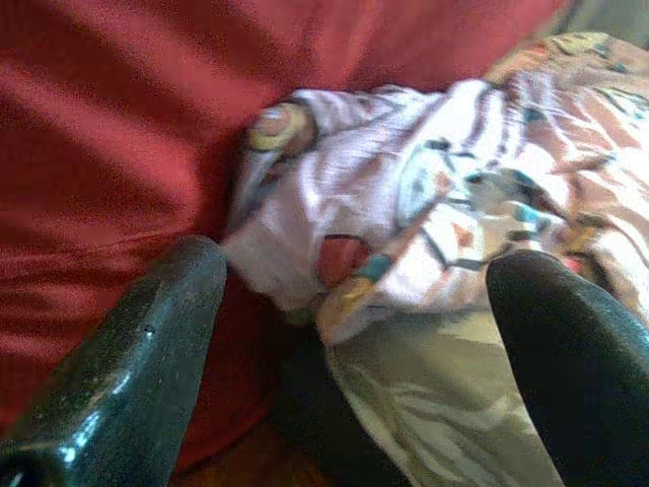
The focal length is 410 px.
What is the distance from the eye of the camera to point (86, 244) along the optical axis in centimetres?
29.7

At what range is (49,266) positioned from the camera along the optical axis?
0.29 m

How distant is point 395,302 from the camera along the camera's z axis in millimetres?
330

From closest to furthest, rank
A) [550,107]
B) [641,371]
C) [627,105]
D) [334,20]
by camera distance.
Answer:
[641,371] < [334,20] < [550,107] < [627,105]

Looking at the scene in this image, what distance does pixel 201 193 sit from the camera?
355 mm

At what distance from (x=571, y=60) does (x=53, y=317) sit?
120.8cm

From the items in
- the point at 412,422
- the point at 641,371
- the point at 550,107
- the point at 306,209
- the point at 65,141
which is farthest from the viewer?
the point at 550,107

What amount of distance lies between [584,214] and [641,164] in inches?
4.97

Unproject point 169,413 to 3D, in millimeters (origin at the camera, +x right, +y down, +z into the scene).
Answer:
(-26, 29, 70)

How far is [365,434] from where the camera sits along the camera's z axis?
1.567ft

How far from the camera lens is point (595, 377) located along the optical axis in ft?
0.21

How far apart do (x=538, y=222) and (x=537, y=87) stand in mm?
505

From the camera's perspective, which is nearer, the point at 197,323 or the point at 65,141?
the point at 197,323

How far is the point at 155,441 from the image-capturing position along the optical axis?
2.58 inches

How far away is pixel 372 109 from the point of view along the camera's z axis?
1.463 feet

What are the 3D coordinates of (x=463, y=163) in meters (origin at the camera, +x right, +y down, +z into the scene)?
(0.155, -0.087, 0.451)

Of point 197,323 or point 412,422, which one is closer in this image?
point 197,323

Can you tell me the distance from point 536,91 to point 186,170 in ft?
2.31

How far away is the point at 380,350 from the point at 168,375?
1.177ft

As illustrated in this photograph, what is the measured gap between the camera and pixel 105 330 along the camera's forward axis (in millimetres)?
64

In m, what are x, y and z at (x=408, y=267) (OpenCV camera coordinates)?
(0.069, 0.021, 0.339)

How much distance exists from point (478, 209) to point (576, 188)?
13.6 centimetres

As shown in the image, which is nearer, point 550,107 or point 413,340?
point 413,340
